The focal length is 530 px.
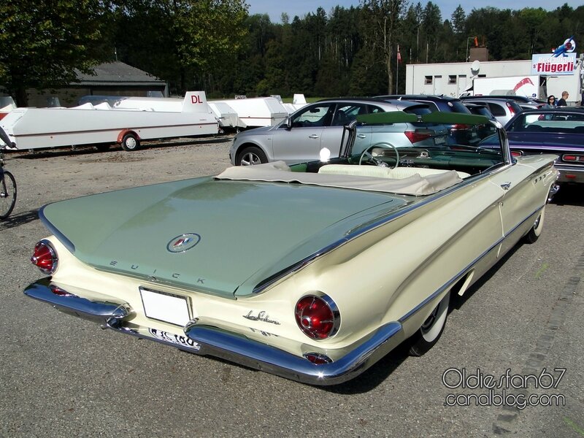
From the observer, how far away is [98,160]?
13.9 m

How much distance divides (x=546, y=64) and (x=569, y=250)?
29839 millimetres

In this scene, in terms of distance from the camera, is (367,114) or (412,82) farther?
(412,82)

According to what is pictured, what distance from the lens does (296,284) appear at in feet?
7.45

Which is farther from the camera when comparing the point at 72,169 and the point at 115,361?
the point at 72,169

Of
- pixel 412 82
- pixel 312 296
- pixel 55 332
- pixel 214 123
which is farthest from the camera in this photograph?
pixel 412 82

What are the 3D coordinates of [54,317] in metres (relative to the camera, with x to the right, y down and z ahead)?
(-1.74, 0.72, 3.85)

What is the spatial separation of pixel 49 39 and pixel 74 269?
16556 mm

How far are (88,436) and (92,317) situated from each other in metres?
0.58

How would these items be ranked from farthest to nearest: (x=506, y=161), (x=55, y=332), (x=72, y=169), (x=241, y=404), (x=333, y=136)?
(x=72, y=169), (x=333, y=136), (x=506, y=161), (x=55, y=332), (x=241, y=404)

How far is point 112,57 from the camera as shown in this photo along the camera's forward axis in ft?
79.9

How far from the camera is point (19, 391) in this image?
288cm

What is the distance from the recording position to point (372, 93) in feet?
257

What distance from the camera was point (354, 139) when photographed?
4766mm

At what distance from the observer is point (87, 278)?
2.85 metres

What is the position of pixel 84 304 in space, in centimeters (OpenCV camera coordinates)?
(-110, 45, 278)

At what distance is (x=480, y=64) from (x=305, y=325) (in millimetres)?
44943

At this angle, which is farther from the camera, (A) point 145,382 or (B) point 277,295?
(A) point 145,382

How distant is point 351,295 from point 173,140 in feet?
61.3

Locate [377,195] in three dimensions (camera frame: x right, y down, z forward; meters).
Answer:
(0.51, -0.14, 3.16)

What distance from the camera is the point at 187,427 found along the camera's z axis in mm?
2543

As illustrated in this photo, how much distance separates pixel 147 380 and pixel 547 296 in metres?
2.99

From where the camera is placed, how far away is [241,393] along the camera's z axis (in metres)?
2.82
